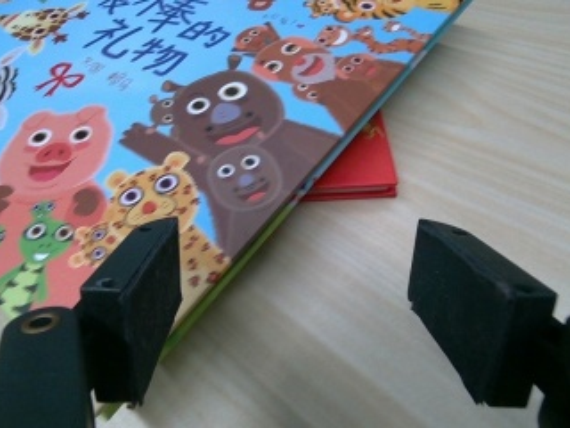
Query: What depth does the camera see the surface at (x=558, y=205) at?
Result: 16.1 cm.
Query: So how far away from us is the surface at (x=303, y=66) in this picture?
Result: 16.8 cm.
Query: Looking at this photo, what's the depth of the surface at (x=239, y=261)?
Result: 12.3 cm.
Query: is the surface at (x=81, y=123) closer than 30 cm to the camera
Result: Yes.
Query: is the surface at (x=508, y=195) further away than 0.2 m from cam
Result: No.
